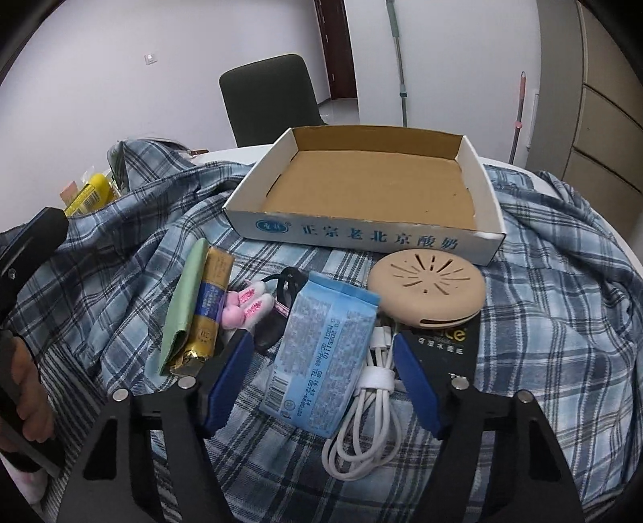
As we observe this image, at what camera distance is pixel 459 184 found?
24.4cm

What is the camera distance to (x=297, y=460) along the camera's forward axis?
0.362 ft

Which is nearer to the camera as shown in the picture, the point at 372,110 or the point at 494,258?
the point at 494,258

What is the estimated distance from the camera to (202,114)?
1545mm

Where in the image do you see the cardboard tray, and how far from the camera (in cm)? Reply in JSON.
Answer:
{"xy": [374, 189], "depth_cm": 25.4}

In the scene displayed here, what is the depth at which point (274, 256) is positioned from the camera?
0.722ft

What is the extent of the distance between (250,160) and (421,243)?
1.070 feet

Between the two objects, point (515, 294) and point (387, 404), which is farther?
point (515, 294)

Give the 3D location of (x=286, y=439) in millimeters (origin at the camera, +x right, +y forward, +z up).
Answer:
(-20, 119, -100)

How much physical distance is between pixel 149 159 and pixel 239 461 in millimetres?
338

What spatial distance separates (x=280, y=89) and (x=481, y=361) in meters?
1.027

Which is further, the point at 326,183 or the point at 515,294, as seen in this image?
the point at 326,183

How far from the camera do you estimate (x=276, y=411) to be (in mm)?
113

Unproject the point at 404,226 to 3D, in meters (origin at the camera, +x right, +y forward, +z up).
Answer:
(0.060, 0.167, 0.030)

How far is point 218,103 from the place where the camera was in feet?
5.369

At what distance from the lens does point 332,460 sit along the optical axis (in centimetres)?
10.5

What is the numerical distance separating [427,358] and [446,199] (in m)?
0.204

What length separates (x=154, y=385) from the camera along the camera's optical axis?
5.67 inches
